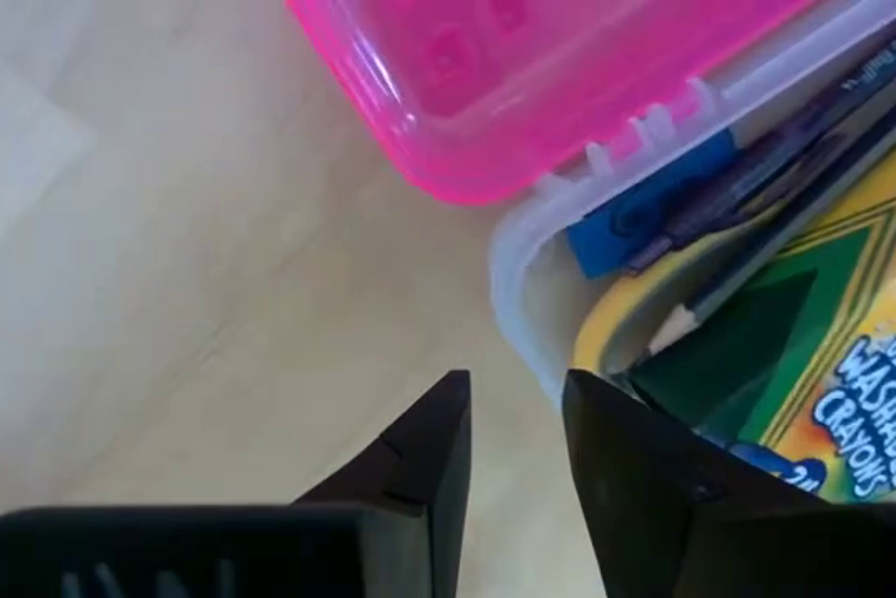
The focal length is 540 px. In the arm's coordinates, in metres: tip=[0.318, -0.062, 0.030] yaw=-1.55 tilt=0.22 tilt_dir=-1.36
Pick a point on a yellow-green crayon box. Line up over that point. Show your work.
Yellow-green crayon box: pixel (825, 391)
Spot straight below the gripper: (470, 330)
Gap right in the image ≈ 0.070 m
Gap up in the image ≈ -0.002 m
Image right, in the arm's axes = (cos(yaw), sin(yaw)) = (cos(-1.55), sin(-1.55)) = (0.021, -1.000)
Image up, in the arm's axes = (-sin(yaw), cos(yaw)) = (1.000, 0.021)
Move = gap right · image right + gap up · image up = 0.070 · (0.021, -1.000) + (-0.002) · (1.000, 0.021) = (-0.001, -0.070) m
Goal = tip + move = (0.318, -0.062) + (-0.001, -0.070) = (0.317, -0.132) m
Length of the move = √((-0.001)² + (-0.070)²) = 0.070 m
Lined up to begin with (within 0.02 m)? 0.070 ≥ 0.02, so no
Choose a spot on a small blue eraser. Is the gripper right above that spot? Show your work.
Small blue eraser: pixel (642, 216)
Spot straight below the gripper: (470, 330)
Gap right in the image ≈ 0.044 m
Gap up in the image ≈ 0.031 m
Image right, in the arm's axes = (cos(yaw), sin(yaw)) = (cos(-1.55), sin(-1.55)) = (0.021, -1.000)
Image up, in the arm's axes = (-sin(yaw), cos(yaw)) = (1.000, 0.021)
Move = gap right · image right + gap up · image up = 0.044 · (0.021, -1.000) + 0.031 · (1.000, 0.021) = (0.032, -0.043) m
Goal = tip + move = (0.318, -0.062) + (0.032, -0.043) = (0.350, -0.105) m
Length of the move = √(0.032² + (-0.043)²) = 0.054 m
Lined up (within 0.02 m)? 0.054 ≥ 0.02, so no
